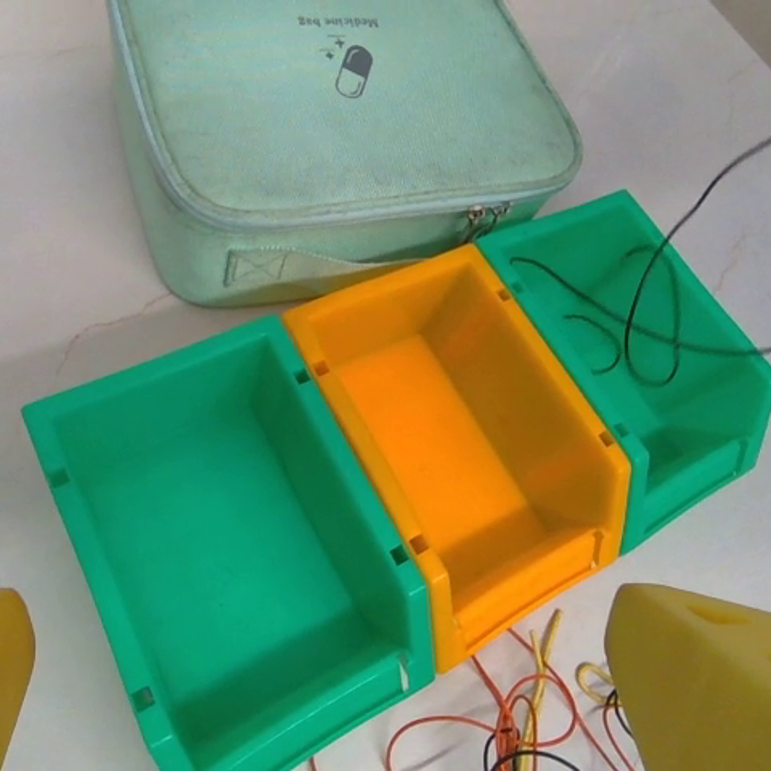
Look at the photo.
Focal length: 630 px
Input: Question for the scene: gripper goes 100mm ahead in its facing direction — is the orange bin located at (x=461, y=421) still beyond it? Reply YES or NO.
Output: YES
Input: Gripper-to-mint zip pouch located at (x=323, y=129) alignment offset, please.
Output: Right 5mm / up 49mm
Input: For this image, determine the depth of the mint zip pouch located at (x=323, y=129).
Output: Approximately 342mm
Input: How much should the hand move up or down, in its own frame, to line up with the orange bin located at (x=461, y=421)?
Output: Down 112mm
